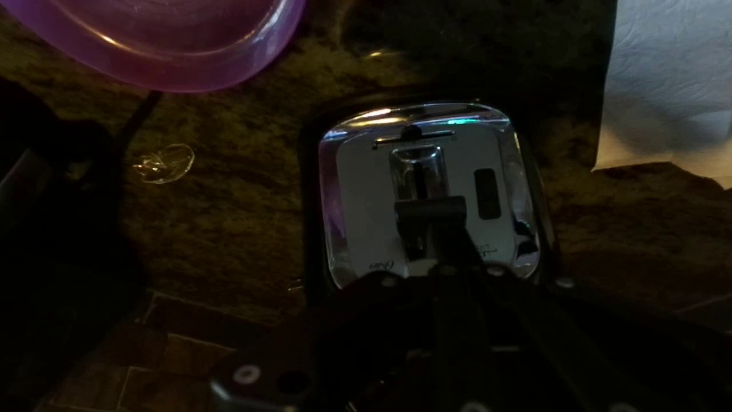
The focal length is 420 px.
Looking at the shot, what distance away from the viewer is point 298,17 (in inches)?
9.19

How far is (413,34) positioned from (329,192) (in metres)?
0.12

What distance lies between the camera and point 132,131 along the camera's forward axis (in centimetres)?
33.8

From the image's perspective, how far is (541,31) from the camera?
0.933ft

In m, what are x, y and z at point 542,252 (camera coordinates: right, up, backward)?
(0.095, -0.024, -0.229)

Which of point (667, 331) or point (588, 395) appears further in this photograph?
point (667, 331)

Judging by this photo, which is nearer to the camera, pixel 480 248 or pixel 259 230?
pixel 480 248

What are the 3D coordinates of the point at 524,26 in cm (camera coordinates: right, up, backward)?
(10.5, 12.1, -28.1)

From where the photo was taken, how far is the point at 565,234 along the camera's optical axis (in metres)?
0.47

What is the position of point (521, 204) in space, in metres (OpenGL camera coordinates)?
(0.088, 0.002, -0.242)

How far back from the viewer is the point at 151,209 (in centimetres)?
41.5

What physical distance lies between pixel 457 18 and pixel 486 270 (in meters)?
0.21

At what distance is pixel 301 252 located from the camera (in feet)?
1.58

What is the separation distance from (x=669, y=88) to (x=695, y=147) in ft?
0.25

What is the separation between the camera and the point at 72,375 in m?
0.44

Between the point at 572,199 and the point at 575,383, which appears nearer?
the point at 575,383

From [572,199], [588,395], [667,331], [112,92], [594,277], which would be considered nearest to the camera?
[588,395]

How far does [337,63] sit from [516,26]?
0.407 feet

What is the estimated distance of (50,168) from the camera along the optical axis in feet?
0.89

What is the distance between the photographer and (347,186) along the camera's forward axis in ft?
0.87

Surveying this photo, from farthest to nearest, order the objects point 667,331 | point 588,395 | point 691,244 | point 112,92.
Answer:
point 691,244, point 112,92, point 667,331, point 588,395

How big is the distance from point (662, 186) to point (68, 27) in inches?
19.90

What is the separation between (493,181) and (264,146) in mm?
197
